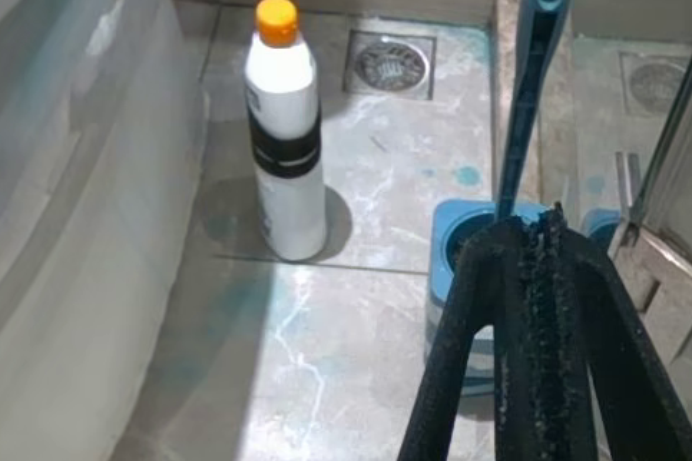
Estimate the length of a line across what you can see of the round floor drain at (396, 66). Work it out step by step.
Real size ≈ 8.5 cm
Edges: (354, 66), (427, 66)
Size in pixels = 427 - 354 = 73 px
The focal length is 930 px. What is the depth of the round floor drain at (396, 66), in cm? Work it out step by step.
Depth = focal length * real size / size in pixels = 930 * 8.5 / 73 = 108.3 cm
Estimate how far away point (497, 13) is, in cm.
105.4
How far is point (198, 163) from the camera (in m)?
0.944
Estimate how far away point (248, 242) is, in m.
0.910
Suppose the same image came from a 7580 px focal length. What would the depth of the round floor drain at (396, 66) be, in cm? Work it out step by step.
Depth = focal length * real size / size in pixels = 7580 * 8.5 / 73 = 882.6 cm
